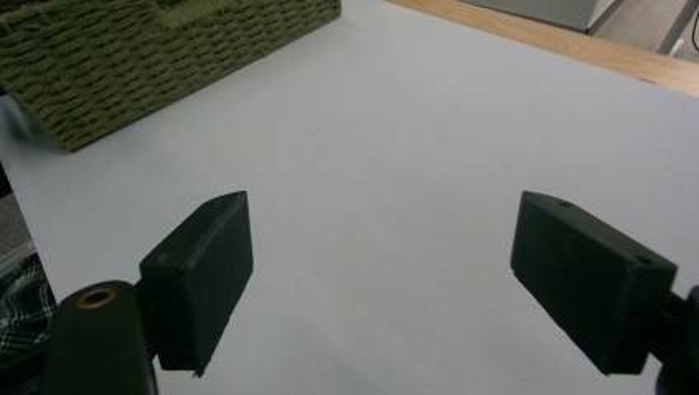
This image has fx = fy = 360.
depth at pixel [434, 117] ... 0.35 meters
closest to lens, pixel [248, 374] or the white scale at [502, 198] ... not in frame
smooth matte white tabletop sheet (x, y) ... [396, 148]
